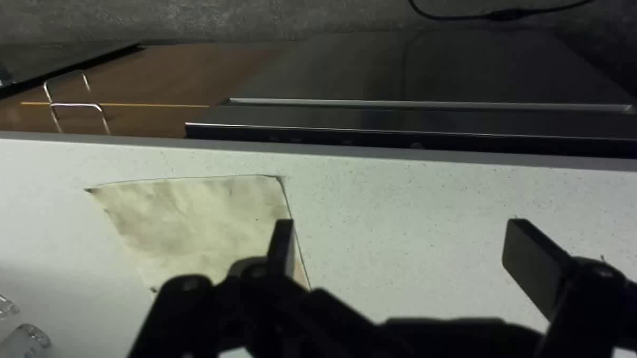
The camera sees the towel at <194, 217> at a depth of 54.3cm.
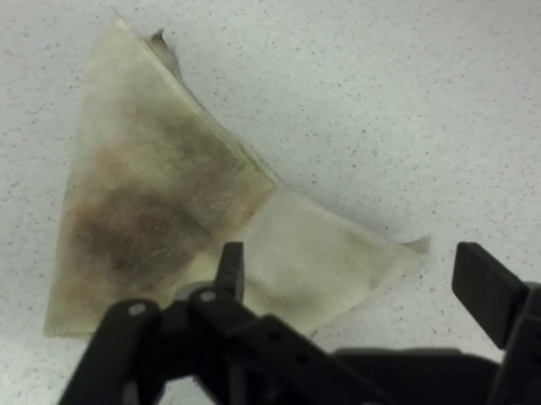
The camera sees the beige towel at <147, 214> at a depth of 24.4cm.
